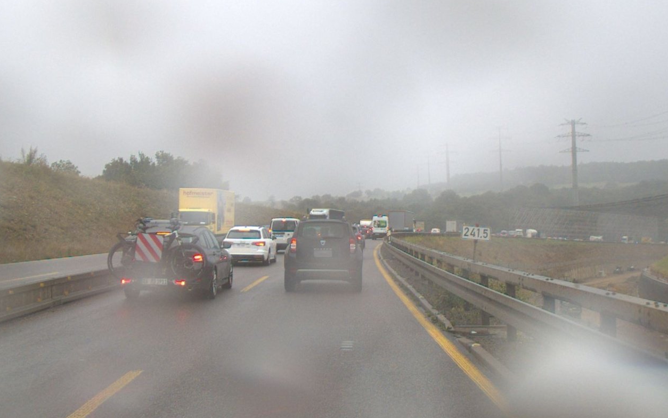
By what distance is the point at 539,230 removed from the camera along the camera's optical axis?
621 inches

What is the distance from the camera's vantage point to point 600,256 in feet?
51.1

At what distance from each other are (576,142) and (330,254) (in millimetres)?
5962

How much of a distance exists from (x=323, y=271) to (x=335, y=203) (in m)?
1.44

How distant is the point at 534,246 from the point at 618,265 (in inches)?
59.9

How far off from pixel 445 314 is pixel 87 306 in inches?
256

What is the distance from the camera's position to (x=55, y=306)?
15344 millimetres

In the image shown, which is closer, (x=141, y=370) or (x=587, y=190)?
(x=141, y=370)

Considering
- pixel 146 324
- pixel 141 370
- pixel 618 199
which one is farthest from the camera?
pixel 618 199

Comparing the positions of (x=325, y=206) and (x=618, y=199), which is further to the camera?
(x=325, y=206)

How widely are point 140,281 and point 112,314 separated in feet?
2.53

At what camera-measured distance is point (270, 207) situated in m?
16.2

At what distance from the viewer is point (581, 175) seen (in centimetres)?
1553

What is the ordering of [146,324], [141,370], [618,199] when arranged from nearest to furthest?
[141,370] < [146,324] < [618,199]

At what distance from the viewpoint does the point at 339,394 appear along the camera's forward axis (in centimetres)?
771

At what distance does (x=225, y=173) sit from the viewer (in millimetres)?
16090

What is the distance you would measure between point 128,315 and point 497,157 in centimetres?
733

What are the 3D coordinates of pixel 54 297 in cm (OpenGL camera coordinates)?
(-502, -151, -1546)

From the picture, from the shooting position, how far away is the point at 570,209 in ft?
51.4

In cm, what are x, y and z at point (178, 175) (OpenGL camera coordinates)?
(-293, 60, -1629)

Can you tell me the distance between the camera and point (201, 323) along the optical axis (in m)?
13.0

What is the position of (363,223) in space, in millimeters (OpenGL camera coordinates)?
(543, -248, -16134)
